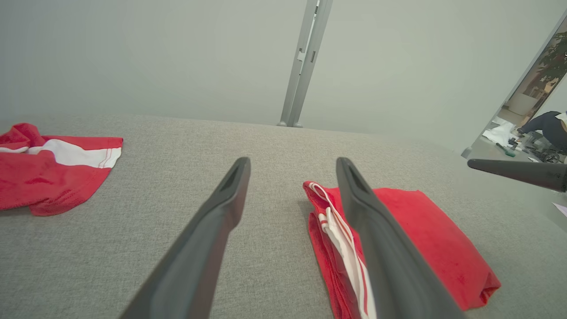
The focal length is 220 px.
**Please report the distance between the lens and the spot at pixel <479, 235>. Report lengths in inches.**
13in

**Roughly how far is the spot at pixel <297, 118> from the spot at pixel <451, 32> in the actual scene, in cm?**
63cm

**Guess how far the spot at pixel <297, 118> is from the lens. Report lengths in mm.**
823mm

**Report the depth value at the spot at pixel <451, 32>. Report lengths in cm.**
75cm

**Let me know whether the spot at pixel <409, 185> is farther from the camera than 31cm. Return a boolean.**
True

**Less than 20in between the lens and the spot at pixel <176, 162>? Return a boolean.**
True

